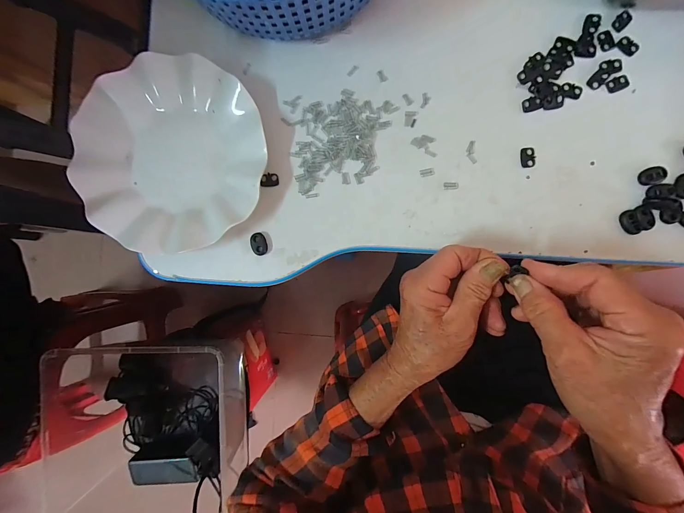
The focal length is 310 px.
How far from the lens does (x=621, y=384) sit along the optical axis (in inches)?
7.05

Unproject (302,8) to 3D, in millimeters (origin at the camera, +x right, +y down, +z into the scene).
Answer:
(-32, -197, 247)

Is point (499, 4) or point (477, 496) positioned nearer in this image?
point (477, 496)

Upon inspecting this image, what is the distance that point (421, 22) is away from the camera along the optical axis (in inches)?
11.60

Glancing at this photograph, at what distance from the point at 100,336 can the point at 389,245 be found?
1177 mm

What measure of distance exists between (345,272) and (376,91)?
0.676m

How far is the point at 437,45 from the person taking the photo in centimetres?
29.3

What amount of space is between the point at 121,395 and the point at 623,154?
82.9 centimetres

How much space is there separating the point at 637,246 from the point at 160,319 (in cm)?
105.3

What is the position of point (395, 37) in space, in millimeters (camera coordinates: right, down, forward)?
(51, -209, 296)

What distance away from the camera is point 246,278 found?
0.995ft

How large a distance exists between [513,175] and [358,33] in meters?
0.201

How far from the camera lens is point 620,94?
27.9 cm

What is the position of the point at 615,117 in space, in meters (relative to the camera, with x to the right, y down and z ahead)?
(0.247, -0.126, 0.281)

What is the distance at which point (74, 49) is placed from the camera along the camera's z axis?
1.251 ft

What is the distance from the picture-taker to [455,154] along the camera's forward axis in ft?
0.945

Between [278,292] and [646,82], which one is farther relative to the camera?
[278,292]

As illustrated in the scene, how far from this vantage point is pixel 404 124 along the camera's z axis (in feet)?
0.959

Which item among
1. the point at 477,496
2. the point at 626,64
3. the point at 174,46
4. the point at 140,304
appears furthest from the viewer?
the point at 140,304

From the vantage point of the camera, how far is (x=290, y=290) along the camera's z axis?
0.958m

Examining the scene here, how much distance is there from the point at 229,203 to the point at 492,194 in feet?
0.798

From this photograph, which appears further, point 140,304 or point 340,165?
point 140,304

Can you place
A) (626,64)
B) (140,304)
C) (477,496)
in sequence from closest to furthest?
(477,496) → (626,64) → (140,304)
